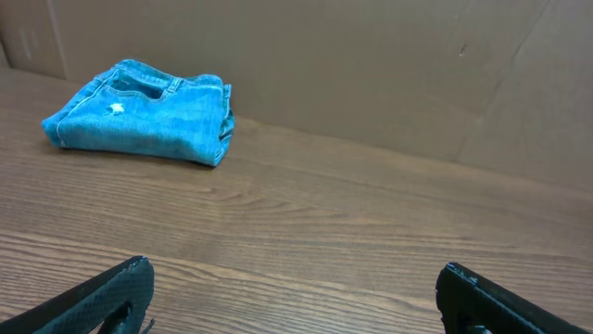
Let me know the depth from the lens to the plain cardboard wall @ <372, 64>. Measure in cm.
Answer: It's 54.5 centimeters away.
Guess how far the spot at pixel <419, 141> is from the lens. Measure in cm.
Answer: The depth is 62.6 centimeters.
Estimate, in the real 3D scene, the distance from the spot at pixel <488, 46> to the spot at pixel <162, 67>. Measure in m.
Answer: They're about 0.590 meters apart.
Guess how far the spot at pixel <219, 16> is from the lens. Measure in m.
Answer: I'd say 0.507 meters.
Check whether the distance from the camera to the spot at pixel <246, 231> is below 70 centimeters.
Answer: yes
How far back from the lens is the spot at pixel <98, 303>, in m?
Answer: I'd say 0.070 meters.
